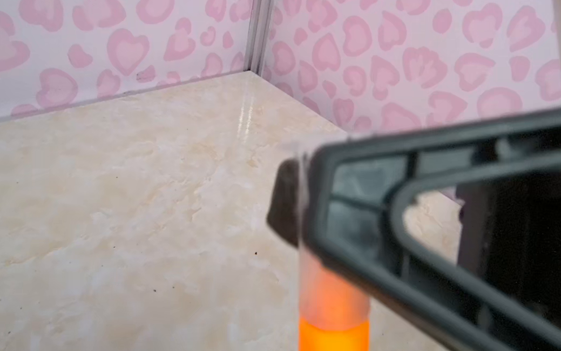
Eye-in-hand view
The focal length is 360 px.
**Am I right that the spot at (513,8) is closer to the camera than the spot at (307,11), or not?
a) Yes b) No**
a

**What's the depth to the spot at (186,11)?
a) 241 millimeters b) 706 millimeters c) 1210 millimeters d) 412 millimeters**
b

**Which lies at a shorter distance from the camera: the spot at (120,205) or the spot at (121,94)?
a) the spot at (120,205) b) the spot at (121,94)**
a

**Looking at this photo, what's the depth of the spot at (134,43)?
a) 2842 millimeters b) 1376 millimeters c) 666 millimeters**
c

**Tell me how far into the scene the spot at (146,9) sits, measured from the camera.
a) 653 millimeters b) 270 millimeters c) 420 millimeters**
a

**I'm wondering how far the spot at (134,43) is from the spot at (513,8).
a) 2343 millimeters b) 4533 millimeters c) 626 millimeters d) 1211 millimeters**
c

